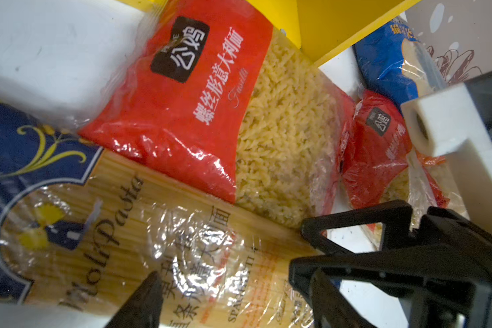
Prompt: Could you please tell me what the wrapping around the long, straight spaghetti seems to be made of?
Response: Clear plastic film

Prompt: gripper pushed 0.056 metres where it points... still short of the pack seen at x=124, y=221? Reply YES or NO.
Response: NO

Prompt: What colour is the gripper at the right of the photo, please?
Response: Mostly black

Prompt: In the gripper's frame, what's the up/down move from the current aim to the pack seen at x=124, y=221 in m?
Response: Up by 0.006 metres

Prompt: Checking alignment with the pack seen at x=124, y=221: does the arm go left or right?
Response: Left

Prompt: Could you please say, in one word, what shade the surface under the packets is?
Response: White

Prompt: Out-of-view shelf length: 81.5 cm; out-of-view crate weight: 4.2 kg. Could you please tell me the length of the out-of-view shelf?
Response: The out-of-view shelf is 81.5 cm long.

